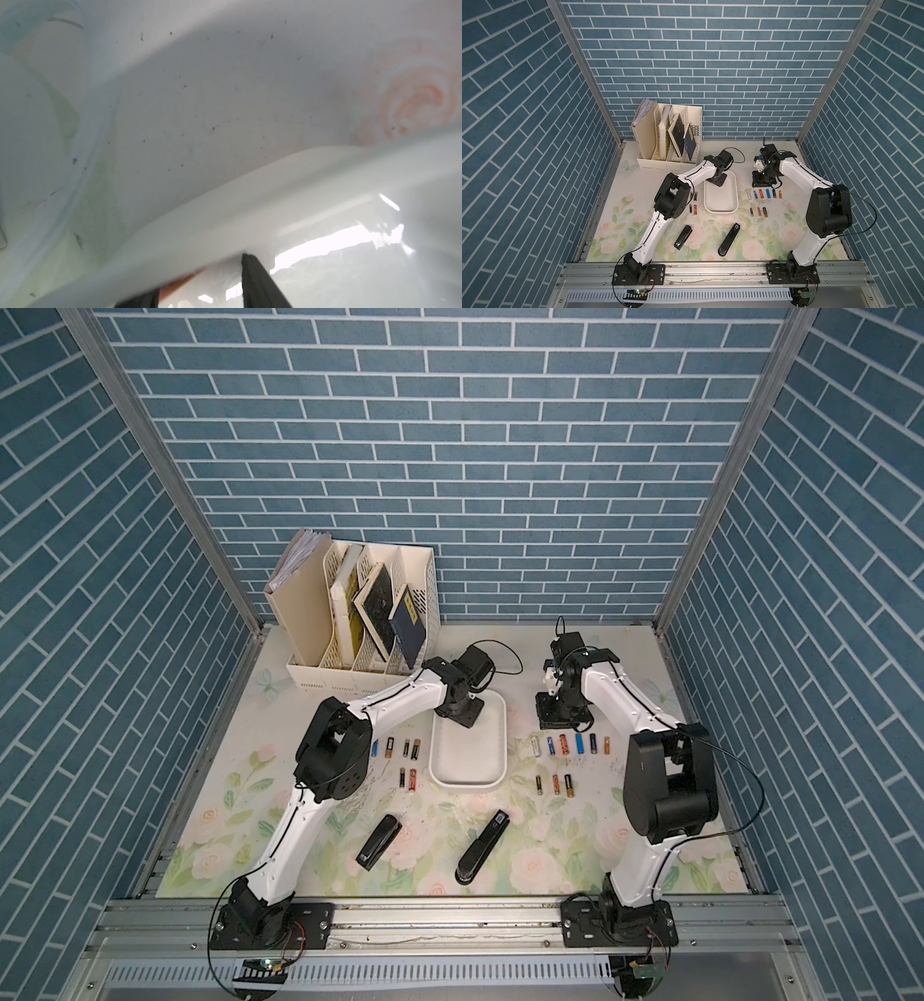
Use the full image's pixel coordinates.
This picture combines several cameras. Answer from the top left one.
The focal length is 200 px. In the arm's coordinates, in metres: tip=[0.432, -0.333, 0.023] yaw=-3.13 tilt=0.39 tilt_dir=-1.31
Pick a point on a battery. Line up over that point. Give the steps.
Battery: pixel (181, 283)
Spot straight below the gripper: (201, 257)
Gap right in the image ≈ -0.010 m
Gap up in the image ≈ -0.012 m
Image right, in the arm's axes = (cos(yaw), sin(yaw)) = (cos(-3.13), sin(-3.13)) = (-1.000, -0.012)
Image up, in the arm's axes = (-sin(yaw), cos(yaw)) = (0.012, -1.000)
Move = gap right × image right + gap up × image up = -0.010 × (-1.000, -0.012) + (-0.012) × (0.012, -1.000) = (0.010, 0.012) m
Target = tip + move = (0.432, -0.333) + (0.010, 0.012) = (0.442, -0.321) m
Distance to move = √(0.010² + 0.012²) = 0.016 m
Lined up before the move (within 0.02 m)? 0.016 < 0.02, so yes
